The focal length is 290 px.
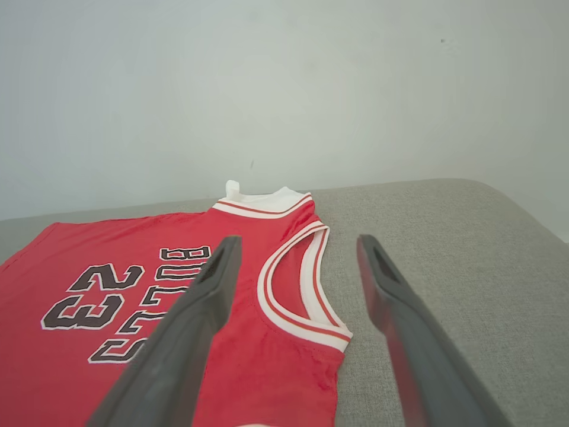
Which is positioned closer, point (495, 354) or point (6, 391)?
point (495, 354)

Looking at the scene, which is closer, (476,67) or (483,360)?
(483,360)

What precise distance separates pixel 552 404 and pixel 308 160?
1.645 feet

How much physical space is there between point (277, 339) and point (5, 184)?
801 millimetres

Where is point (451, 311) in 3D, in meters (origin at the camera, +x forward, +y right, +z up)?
(0.239, 0.144, -0.084)

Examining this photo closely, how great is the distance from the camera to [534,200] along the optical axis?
1.936 ft

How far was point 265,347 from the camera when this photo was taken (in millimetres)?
232

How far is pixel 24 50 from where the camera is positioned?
0.54m

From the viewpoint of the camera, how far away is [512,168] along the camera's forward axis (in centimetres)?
55.9

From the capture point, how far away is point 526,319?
8.82 inches

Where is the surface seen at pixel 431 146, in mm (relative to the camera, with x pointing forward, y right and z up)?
(556, 292, 133)

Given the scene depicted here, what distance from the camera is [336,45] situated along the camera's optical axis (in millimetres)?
486

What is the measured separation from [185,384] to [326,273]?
0.24 m

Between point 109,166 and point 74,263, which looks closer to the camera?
point 74,263

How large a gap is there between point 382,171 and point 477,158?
0.19 metres

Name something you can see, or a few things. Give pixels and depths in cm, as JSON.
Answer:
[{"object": "jersey", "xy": [296, 279], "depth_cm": 28.7}]

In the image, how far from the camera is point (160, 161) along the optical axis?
0.63 meters

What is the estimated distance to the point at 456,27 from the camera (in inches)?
17.79
